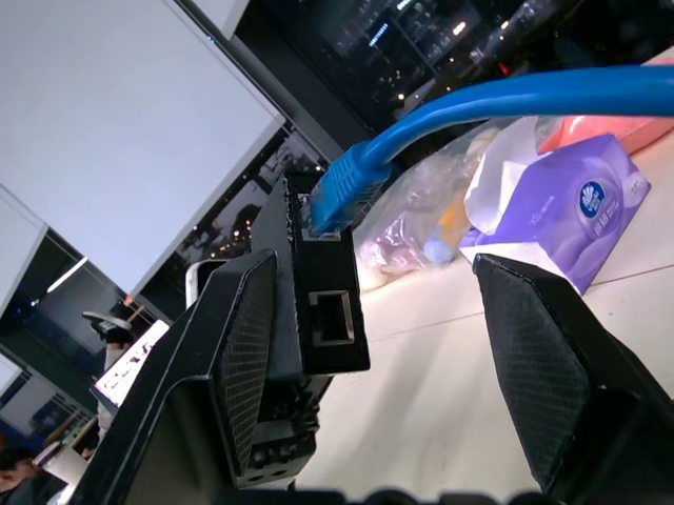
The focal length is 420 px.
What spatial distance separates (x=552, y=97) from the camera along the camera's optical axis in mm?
59

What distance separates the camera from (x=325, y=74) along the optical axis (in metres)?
0.912

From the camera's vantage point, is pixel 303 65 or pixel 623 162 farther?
pixel 303 65

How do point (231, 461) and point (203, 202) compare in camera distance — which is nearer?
point (231, 461)

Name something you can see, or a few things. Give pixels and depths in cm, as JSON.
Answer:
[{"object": "box", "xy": [321, 284], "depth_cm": 10.7}]

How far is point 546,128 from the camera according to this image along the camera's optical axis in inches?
18.70

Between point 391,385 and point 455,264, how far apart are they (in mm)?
164

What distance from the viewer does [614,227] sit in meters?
0.321

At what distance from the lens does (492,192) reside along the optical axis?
0.355 m

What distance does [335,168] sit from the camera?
9.5 centimetres

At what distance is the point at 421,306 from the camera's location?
46.8 cm

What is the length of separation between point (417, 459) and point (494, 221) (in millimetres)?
198

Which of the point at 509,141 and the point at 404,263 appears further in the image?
the point at 404,263

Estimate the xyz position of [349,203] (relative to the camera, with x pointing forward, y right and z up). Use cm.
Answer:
(9.4, 0.4, 1.1)

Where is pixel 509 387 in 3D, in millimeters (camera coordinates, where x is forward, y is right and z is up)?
(87, 38, -29)

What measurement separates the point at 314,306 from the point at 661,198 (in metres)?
0.336

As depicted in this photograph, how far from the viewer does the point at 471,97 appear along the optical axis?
0.222 ft

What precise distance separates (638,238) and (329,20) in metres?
0.799
